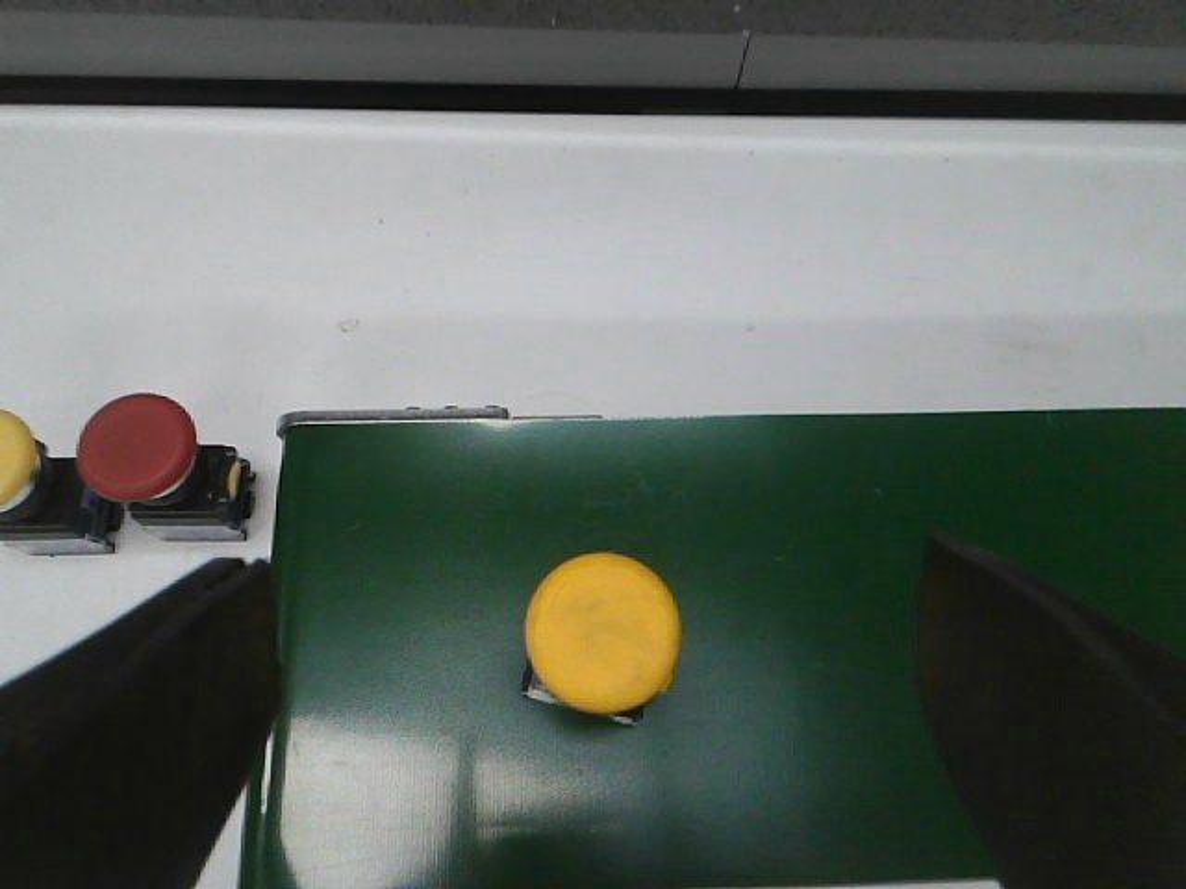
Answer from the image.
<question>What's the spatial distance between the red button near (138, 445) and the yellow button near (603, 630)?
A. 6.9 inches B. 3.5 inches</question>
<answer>A. 6.9 inches</answer>
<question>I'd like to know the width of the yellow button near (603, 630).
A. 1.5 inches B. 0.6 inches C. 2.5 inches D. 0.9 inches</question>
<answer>A. 1.5 inches</answer>
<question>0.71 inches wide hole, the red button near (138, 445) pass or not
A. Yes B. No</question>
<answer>B. No</answer>
